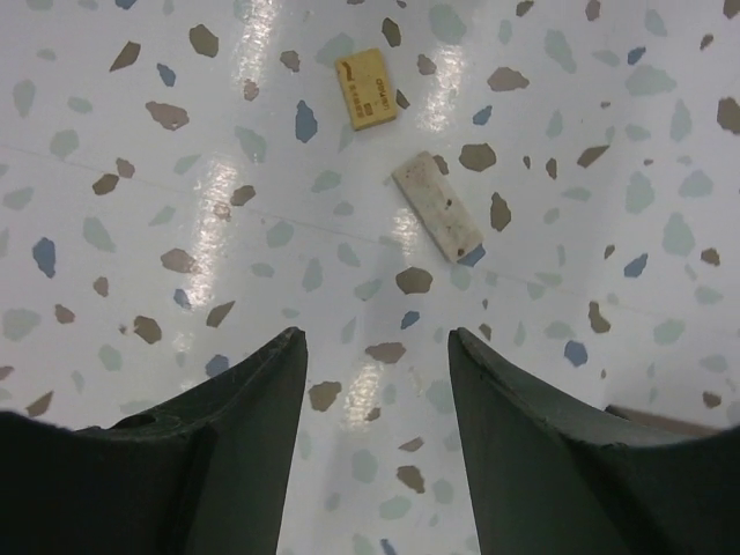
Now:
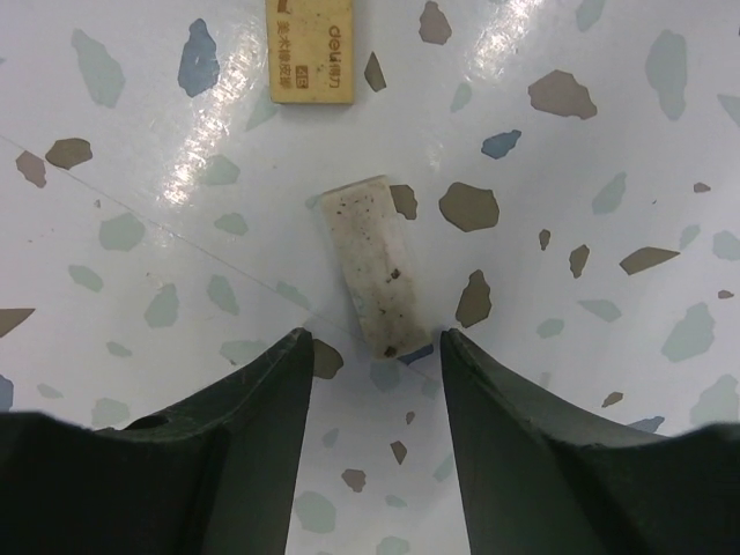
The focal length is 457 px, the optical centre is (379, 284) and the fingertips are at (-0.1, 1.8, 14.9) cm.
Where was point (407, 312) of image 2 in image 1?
[463, 224]
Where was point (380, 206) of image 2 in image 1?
[429, 166]
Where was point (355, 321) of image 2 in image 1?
[433, 242]
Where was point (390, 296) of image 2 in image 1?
[450, 217]
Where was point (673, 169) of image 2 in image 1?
[584, 99]
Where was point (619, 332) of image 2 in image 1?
[594, 206]
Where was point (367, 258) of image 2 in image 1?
[430, 198]
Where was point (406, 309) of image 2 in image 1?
[461, 222]
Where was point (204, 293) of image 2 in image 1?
[336, 257]
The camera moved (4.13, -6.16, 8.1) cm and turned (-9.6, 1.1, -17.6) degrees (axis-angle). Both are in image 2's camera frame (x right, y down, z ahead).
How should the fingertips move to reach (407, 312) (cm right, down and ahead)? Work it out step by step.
Match in image 1: (463, 224)
Lens distortion: small
Corrected for the turn = (463, 224) rotated by (9.6, -1.1, 17.6) degrees = (483, 173)
Disparity in y = 173 - 312 = -139 px
Pixels from centre = 173 - 284 = -111 px
Depth = (focal length * move down - pixels from centre * move ahead) / disparity = (457 * (-6.16) - (-111) * 8.1) / (-139) = (-2815.12 - (-899.1)) / (-139) = -1916.02 / (-139) = 13.8 cm
Right of the camera = (x - centre x) * depth / focal length = (407 - 379) * 13.8 / 457 = 0.8 cm
Down from the camera = (y - centre y) * depth / focal length = (312 - 284) * 13.8 / 457 = 0.8 cm
Offset = (right, down, depth) - fingertips = (0.8, 0.8, 13.8) - (-0.1, 1.8, 14.9) = (0.9, -1.0, -1.1) cm
Between the fingers? maybe
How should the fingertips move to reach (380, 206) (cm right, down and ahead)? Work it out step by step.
Match in image 1: (429, 166)
Lens distortion: small
Corrected for the turn = (429, 166) rotated by (9.6, -1.1, 17.6) degrees = (470, 103)
Disparity in y = 103 - 206 = -103 px
Pixels from centre = 103 - 284 = -181 px
Depth = (focal length * move down - pixels from centre * move ahead) / disparity = (457 * (-6.16) - (-181) * 8.1) / (-103) = (-2815.12 - (-1466.1)) / (-103) = -1349.02 / (-103) = 13.1 cm
Right of the camera = (x - centre x) * depth / focal length = (380 - 379) * 13.1 / 457 = 0.0 cm
Down from the camera = (y - centre y) * depth / focal length = (206 - 284) * 13.1 / 457 = -2.2 cm
Offset = (right, down, depth) - fingertips = (0.0, -2.2, 13.1) - (-0.1, 1.8, 14.9) = (0.1, -4.0, -1.8) cm
Between the fingers? no
